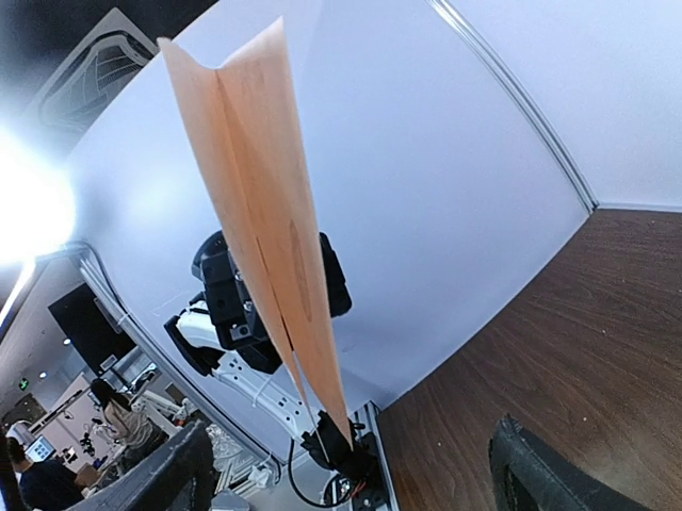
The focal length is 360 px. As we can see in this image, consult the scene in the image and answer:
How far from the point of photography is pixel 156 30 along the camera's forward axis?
180.6cm

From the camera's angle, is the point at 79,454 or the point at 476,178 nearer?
the point at 476,178

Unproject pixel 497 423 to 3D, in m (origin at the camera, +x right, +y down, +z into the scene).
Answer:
(0.227, 0.257, 0.472)

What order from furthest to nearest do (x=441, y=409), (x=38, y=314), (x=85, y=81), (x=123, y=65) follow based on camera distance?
(x=38, y=314) → (x=123, y=65) → (x=85, y=81) → (x=441, y=409)

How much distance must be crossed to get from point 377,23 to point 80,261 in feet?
2.84

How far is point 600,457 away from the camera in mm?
296

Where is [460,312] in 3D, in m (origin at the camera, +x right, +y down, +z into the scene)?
(0.253, 0.131, 0.766)

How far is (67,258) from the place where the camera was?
65.9 cm

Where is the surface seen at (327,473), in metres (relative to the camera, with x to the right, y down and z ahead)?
(-0.038, 0.453, 0.649)

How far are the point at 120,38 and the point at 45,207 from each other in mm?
1734

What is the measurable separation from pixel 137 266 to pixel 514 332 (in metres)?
0.79

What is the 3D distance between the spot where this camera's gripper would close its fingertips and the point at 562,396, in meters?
0.47

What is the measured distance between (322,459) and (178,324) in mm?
320

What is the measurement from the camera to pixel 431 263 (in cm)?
75.0

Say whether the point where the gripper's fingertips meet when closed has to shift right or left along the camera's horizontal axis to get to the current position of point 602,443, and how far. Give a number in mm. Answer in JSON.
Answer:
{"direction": "right", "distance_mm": 298}

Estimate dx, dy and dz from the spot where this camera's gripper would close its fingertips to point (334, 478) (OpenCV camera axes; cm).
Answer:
(-2.5, 38.9, 52.5)

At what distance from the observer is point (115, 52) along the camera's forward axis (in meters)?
1.67

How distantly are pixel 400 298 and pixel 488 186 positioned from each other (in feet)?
1.02

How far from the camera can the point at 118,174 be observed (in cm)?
67.8

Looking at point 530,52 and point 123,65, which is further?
point 123,65

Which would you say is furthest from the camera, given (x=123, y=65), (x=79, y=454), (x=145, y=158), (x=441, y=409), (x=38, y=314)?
(x=38, y=314)

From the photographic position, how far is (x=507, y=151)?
739 millimetres

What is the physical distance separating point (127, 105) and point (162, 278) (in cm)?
39.9

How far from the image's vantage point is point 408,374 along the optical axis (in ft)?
2.54

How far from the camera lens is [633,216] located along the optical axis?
57.3cm

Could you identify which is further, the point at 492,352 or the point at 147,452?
the point at 147,452

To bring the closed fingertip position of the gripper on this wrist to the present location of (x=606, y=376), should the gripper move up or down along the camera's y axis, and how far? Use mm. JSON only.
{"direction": "down", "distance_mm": 111}
